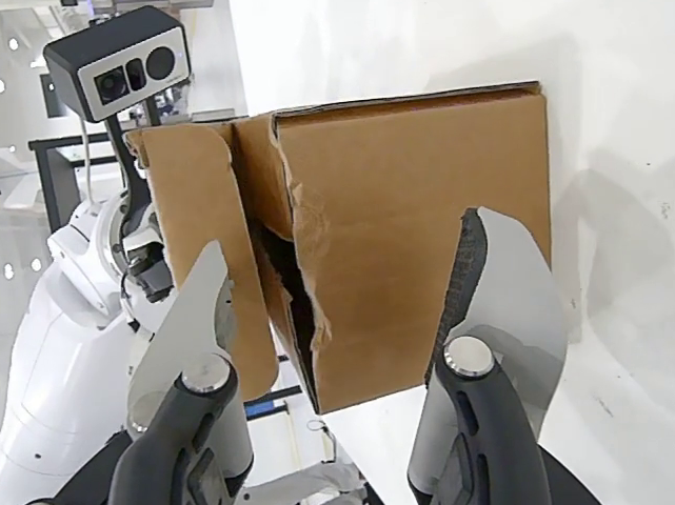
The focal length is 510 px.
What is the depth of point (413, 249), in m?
0.136
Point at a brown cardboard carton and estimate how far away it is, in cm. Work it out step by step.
Pixel: (333, 209)
Opposite edges: (335, 105), (375, 396)
Span in pixels = sqrt((375 - 335)^2 + (396 - 105)^2) = 294 px
Actual span: about 8.0 cm
Depth = focal length * actual span / span in pixels = 510 * 8.0 / 294 = 13.9 cm
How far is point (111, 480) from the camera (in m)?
0.081
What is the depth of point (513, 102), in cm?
13.5
